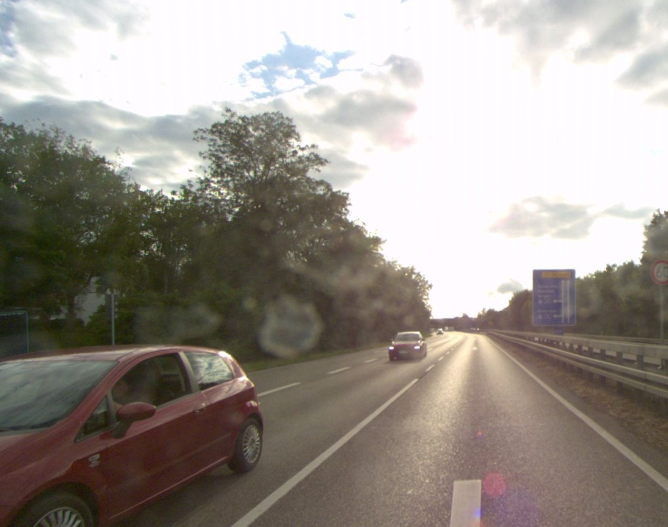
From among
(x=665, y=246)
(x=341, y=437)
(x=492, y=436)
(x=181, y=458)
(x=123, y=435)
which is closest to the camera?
(x=123, y=435)

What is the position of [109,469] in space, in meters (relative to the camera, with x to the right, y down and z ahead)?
(-1.49, 1.45, 3.71)

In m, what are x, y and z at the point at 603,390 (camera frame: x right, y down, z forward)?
(6.36, 2.94, 10.02)

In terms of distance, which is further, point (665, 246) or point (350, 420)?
point (665, 246)

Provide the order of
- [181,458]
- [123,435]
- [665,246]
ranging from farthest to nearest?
[665,246] → [181,458] → [123,435]

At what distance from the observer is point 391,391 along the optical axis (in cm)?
1256

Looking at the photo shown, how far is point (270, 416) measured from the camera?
10210mm

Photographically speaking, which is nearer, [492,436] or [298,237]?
[492,436]

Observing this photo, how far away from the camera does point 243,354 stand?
91.3 feet

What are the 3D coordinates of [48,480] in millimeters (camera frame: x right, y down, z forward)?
(-1666, 1344, 3348)

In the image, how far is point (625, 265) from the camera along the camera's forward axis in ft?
161

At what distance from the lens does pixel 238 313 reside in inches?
1135

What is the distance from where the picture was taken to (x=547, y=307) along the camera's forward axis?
25275 millimetres

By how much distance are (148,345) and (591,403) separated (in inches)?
786

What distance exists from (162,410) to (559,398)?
8.02 meters

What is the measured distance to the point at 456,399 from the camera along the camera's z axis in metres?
10.4

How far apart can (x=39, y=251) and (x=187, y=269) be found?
22.3 metres

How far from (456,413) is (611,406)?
3.07m

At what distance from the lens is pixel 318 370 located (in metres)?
21.2

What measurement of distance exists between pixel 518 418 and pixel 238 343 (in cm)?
2100

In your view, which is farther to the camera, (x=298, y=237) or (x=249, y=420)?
(x=298, y=237)

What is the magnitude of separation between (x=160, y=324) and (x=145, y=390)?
2021cm

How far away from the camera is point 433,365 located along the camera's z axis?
20180mm
